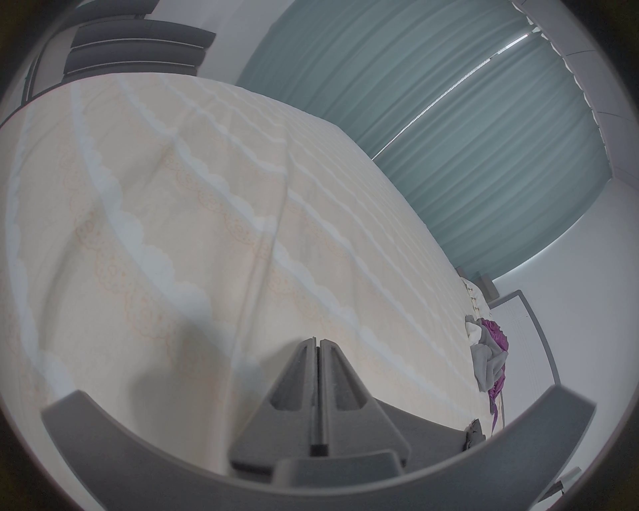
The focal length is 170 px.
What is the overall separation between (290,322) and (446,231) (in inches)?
66.54

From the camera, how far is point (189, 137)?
12.5 cm

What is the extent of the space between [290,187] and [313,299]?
13.1 cm

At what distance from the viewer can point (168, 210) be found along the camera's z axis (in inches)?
3.39

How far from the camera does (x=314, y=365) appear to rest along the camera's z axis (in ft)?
0.233

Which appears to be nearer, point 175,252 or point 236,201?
point 175,252

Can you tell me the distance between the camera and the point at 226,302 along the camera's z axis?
0.087 meters

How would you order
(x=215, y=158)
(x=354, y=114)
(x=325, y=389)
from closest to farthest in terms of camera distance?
(x=325, y=389)
(x=215, y=158)
(x=354, y=114)

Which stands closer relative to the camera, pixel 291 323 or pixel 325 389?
pixel 325 389

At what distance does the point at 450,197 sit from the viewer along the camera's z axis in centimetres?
116.4

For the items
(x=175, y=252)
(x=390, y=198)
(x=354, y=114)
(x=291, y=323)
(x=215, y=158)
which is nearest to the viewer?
(x=175, y=252)

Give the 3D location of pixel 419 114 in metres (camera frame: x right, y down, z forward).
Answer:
(0.756, -1.058, 0.949)

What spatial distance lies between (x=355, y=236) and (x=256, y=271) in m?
0.158

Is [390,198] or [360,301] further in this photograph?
[390,198]

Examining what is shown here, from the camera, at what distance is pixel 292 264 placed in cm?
13.4

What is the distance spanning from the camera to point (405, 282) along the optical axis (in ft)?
0.890

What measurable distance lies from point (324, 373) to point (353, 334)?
81 mm

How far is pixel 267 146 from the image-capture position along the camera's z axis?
0.685ft

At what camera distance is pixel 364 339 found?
0.142 m

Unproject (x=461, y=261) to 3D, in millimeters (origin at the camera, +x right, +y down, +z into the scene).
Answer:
(1411, 63, 1401)

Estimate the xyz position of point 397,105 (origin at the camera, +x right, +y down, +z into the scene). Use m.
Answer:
(0.595, -1.134, 0.977)

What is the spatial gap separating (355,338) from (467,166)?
5.286 ft

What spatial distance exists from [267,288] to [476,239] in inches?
73.62
